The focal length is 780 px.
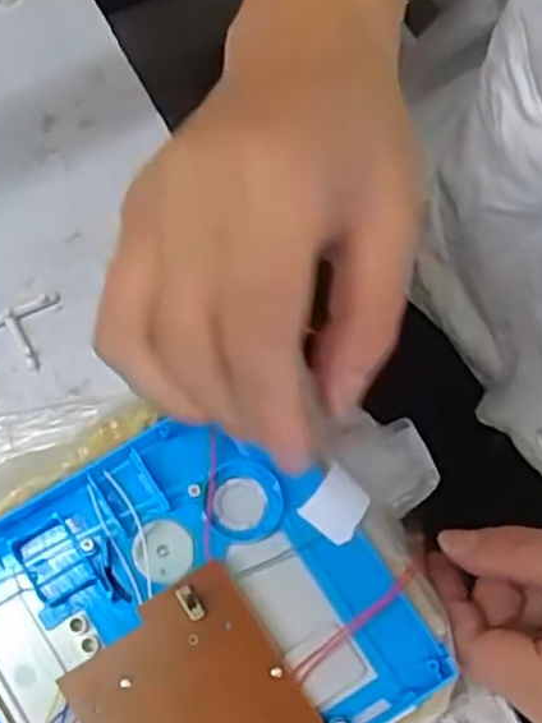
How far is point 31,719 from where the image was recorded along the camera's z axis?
25.2 cm

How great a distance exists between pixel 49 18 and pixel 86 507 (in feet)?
0.823

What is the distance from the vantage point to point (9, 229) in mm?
355

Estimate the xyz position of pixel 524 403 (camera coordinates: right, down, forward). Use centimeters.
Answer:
(10.3, 2.0, 35.2)

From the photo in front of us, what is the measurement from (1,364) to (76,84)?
0.468 feet

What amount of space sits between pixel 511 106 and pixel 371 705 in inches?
8.65

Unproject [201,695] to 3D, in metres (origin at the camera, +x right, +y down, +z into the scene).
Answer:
(-0.024, 0.119, 0.262)

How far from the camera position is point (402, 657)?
284mm

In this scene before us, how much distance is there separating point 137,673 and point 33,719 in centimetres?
4.1

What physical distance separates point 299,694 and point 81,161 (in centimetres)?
25.5

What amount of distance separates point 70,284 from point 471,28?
0.222m

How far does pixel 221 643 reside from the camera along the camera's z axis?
10.57 inches

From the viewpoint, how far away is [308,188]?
208 millimetres

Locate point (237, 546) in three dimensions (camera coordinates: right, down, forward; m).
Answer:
(-0.013, 0.071, 0.291)

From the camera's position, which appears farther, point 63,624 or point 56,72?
point 56,72

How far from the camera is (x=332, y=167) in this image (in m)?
0.214

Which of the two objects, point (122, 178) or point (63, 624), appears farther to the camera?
point (122, 178)

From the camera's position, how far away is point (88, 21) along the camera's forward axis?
40.1 centimetres

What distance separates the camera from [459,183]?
0.367 metres

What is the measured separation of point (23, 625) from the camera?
267 mm
